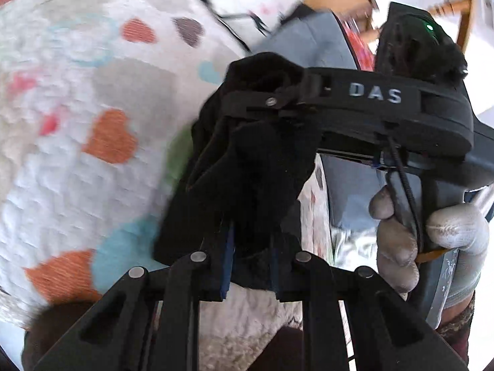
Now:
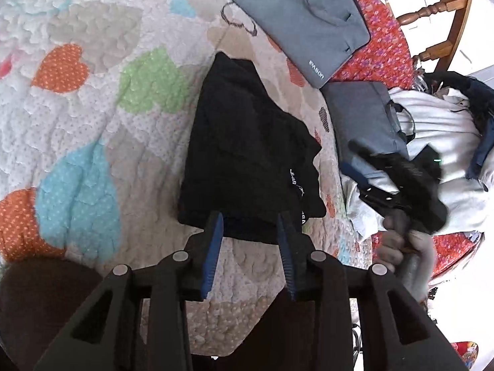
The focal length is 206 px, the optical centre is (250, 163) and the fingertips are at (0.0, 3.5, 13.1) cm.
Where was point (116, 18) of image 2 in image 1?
[154, 83]
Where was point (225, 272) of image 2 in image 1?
[240, 314]
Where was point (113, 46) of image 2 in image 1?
[154, 116]
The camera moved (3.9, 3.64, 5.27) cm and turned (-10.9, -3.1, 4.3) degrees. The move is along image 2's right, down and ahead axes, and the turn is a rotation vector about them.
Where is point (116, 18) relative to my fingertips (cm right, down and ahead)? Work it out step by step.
Same point in image 1: (154, 83)
Lens distortion: too large to triangulate
Depth by eye ≈ 15.6 cm
Right of the camera ≈ -15.7 cm
Down from the camera ≈ -16.8 cm
Offset = (right, down, depth) − fingertips = (-15.7, -16.8, 15.6) − (0.0, 3.5, 13.1) = (-15.7, -20.3, 2.5) cm
Would the fingertips close on that exact spot? no
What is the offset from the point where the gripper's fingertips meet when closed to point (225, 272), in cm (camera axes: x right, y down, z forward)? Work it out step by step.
Same point in image 1: (240, 314)
Lens distortion: too large to triangulate
Depth by eye ≈ 19.4 cm
Right of the camera ≈ -2.6 cm
Down from the camera ≈ 11.5 cm
Offset = (right, down, depth) − fingertips = (-2.6, 11.5, 19.4) − (0.0, 3.5, 13.1) = (-2.6, 8.0, 6.3) cm
Would the fingertips close on that exact spot? no
